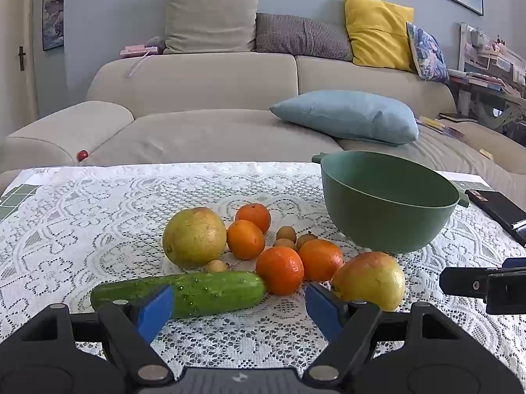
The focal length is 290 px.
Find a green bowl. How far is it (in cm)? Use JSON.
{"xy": [388, 202], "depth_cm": 26.4}
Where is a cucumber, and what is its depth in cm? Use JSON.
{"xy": [221, 292], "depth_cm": 23.5}
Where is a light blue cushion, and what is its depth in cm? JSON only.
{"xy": [342, 114], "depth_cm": 75.6}
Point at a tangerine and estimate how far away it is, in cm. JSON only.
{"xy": [279, 267], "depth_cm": 25.5}
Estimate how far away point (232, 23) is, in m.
1.136
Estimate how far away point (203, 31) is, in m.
1.137
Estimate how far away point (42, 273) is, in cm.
28.3
